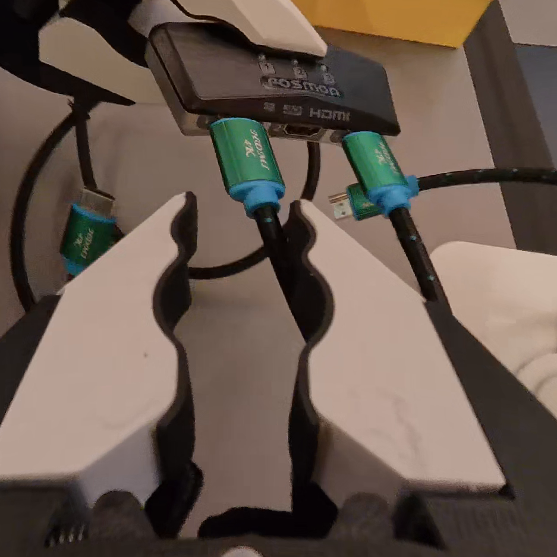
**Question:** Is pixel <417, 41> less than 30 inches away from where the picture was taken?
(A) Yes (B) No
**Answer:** A

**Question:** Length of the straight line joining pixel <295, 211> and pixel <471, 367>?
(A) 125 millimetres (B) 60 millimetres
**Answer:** B

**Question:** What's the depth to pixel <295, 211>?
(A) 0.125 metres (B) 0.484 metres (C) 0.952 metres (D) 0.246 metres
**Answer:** A

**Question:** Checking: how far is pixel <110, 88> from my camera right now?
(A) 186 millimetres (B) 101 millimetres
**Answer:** A

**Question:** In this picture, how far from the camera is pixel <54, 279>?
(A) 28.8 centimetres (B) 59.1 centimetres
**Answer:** A

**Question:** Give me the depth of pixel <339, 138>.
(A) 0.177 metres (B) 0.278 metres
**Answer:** A

